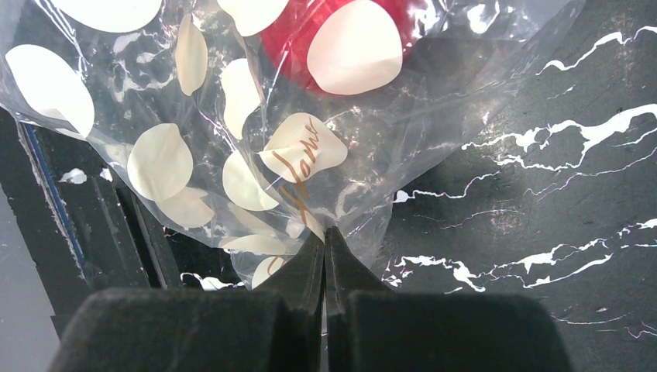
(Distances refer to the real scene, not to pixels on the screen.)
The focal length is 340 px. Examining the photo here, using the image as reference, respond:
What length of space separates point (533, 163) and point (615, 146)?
1.39 inches

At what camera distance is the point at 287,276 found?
8.9 cm

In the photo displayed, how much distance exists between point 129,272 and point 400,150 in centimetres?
24.6

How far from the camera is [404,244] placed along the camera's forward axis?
20.0 centimetres

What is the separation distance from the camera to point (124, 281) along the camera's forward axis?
0.914ft

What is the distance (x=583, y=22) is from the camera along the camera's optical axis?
0.15 meters

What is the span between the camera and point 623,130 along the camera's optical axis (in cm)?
15.7

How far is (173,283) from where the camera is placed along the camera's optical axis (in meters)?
0.26

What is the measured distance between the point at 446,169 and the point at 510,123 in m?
0.04

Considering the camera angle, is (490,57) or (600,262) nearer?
(490,57)

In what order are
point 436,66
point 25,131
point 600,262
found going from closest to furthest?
point 436,66 < point 600,262 < point 25,131

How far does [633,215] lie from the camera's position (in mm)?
163

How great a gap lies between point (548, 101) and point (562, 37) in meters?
0.03

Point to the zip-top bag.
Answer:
(233, 155)

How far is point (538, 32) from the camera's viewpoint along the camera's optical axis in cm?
15.6

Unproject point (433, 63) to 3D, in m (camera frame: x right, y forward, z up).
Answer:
(0.044, 0.142, 0.054)

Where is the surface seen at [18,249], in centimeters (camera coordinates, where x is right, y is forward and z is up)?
(-28.2, 30.2, -5.5)

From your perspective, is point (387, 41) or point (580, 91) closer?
point (387, 41)
